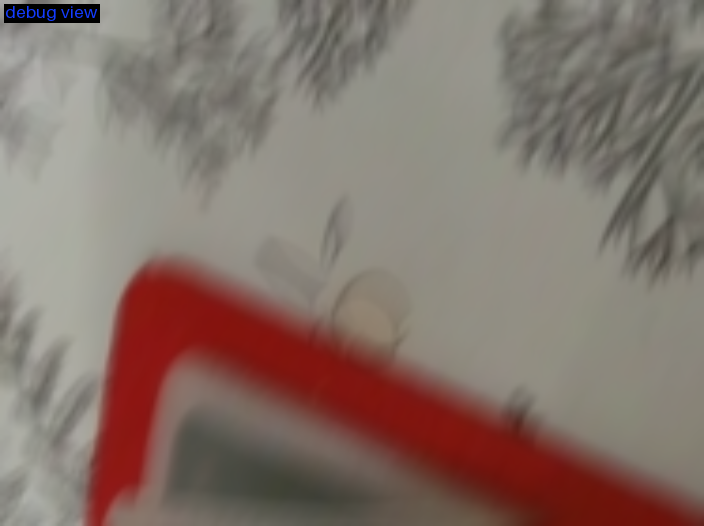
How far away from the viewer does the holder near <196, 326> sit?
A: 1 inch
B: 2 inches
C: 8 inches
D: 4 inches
D
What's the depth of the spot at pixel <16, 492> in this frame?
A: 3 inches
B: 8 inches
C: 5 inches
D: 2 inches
C
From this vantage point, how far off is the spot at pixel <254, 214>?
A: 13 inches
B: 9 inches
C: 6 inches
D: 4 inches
D
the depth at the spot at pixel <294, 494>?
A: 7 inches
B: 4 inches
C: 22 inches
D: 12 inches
B
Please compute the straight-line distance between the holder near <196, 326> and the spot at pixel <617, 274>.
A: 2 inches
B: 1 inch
A
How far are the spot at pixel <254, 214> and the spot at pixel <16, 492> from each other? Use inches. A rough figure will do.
2 inches.
